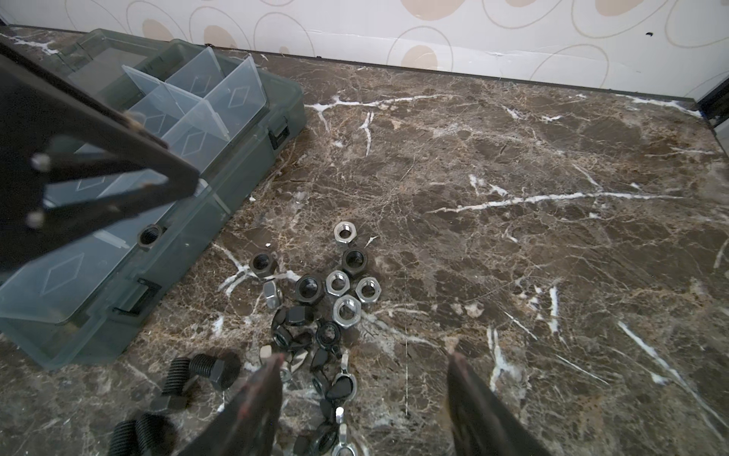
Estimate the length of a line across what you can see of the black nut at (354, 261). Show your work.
Real size ≈ 2.5 cm
Edge pixels: (354, 248), (354, 277)
Size in the image = 277 - 248 = 29 px
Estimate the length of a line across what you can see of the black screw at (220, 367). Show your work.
Real size ≈ 3.5 cm
Edge pixels: (199, 353), (236, 378)
Size in the image = √((236 - 199)² + (378 - 353)²) = 45 px
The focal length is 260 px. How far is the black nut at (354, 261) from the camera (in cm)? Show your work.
Depth = focal length · real size / size in the image = 260 · 2.5 / 29 = 22.4 cm
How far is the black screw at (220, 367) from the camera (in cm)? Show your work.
Depth = focal length · real size / size in the image = 260 · 3.5 / 45 = 20.2 cm
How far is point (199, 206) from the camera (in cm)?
22.0
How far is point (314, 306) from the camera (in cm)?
22.8
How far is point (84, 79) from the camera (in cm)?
36.7
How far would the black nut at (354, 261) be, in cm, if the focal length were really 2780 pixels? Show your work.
Depth = focal length · real size / size in the image = 2780 · 2.5 / 29 = 239.7 cm
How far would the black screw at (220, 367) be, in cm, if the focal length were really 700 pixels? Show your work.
Depth = focal length · real size / size in the image = 700 · 3.5 / 45 = 54.4 cm
